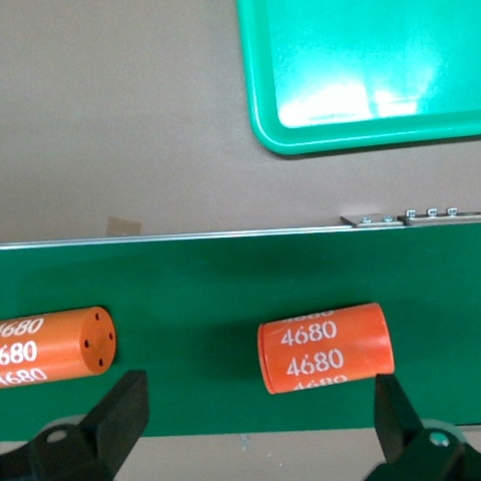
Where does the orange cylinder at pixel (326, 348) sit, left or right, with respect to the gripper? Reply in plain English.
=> With respect to the fingers, the orange cylinder at pixel (326, 348) is located on the right.
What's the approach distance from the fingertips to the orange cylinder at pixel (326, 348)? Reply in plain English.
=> Along where the gripper points, the separation between its tips and the orange cylinder at pixel (326, 348) is 7.3 cm.
